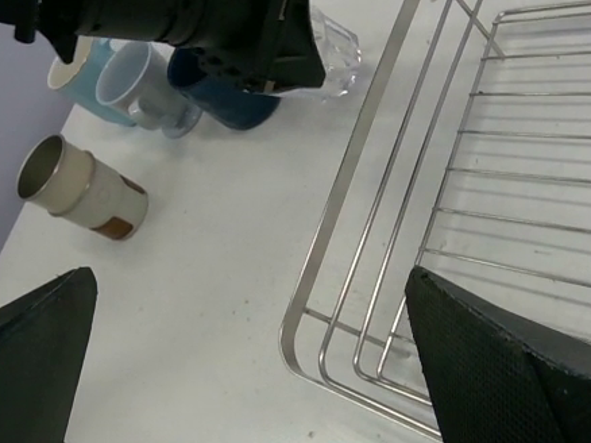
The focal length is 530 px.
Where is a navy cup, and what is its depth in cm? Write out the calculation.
Position in the image: (230, 104)
Opposite edges: (168, 68), (266, 119)
Size in pixels = √((266 - 168)² + (119 - 68)²) = 110 px
Real size ≈ 11.0 cm
Distance = focal length × real size / size in pixels = 530 × 11.0 / 110 = 53.0 cm
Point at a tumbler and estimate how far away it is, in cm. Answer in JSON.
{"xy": [335, 51], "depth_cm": 42.6}
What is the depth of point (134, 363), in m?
0.507
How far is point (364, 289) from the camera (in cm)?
39.0
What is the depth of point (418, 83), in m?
0.387
